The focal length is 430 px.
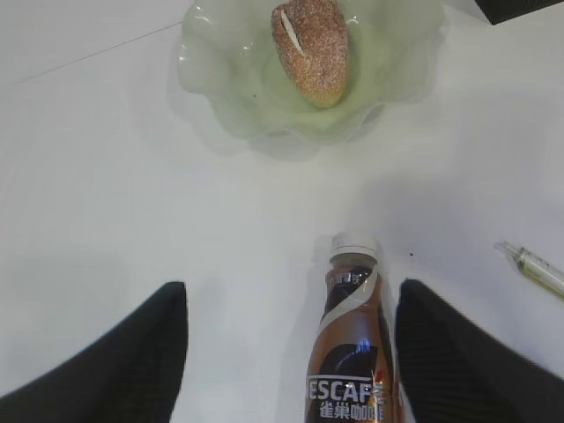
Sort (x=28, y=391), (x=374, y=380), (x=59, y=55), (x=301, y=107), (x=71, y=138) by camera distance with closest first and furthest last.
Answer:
1. (x=28, y=391)
2. (x=374, y=380)
3. (x=301, y=107)
4. (x=71, y=138)
5. (x=59, y=55)

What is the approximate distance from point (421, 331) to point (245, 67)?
0.358 m

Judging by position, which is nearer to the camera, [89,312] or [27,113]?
[89,312]

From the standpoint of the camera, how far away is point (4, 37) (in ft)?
1.646

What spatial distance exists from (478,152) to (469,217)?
0.056 meters

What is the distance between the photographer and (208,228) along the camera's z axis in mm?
357

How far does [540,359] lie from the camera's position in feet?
0.912

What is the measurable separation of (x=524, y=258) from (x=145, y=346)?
0.932 ft

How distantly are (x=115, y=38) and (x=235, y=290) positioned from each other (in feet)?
1.031

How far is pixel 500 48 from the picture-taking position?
0.380 m

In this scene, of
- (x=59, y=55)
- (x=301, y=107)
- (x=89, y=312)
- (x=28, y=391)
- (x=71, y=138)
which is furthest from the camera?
(x=59, y=55)

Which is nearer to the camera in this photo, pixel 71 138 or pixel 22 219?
pixel 22 219

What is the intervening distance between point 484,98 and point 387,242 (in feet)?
0.495

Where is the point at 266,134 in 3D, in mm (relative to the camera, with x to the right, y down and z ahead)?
(-15, -56, 385)

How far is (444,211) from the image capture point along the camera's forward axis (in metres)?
0.329

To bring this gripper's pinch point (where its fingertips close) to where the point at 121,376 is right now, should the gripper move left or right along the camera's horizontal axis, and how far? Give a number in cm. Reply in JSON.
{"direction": "left", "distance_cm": 3.0}

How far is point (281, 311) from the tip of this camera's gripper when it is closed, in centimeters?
20.5

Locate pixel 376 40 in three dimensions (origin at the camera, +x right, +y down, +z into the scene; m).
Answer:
(0.086, -0.143, 0.397)

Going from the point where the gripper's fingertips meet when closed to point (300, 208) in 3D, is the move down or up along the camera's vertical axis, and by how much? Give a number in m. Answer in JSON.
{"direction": "up", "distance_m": 0.023}

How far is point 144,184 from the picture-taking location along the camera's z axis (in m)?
0.386

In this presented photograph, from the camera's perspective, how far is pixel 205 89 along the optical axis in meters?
0.357

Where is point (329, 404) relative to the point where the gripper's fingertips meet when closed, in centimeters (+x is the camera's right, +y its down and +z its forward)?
(2.3, 8.1, 11.8)

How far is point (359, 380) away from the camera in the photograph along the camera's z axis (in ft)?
0.788

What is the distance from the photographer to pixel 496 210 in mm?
322

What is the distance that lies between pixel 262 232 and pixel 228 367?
0.338 ft

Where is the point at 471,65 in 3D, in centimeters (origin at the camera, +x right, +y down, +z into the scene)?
(16.3, -11.4, 37.8)

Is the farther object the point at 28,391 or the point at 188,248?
the point at 188,248
